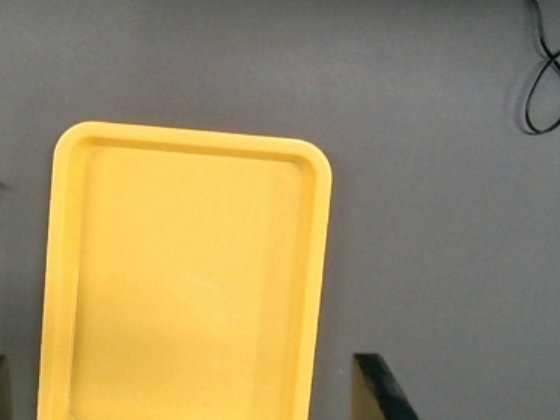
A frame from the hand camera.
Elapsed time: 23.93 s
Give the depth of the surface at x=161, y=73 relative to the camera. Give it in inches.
~22.2 in

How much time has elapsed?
23.93 s

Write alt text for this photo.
A shallow yellow tray with rounded corners on a grey surface, with a looped black cable at the top right.

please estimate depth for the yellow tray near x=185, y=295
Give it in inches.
~23.2 in

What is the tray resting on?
The tray is resting on a plain grey surface.

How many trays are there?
There is one tray.

